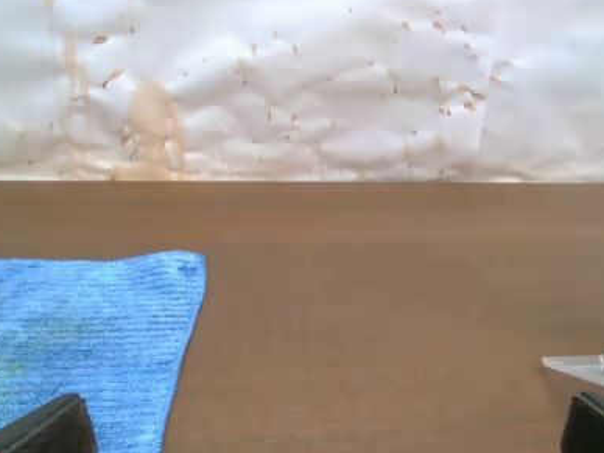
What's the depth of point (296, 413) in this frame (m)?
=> 0.311
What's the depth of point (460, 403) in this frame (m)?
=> 0.320
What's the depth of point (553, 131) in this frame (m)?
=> 0.630
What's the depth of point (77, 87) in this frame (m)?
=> 0.579
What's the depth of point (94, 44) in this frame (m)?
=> 0.560
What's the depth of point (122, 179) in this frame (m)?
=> 0.626
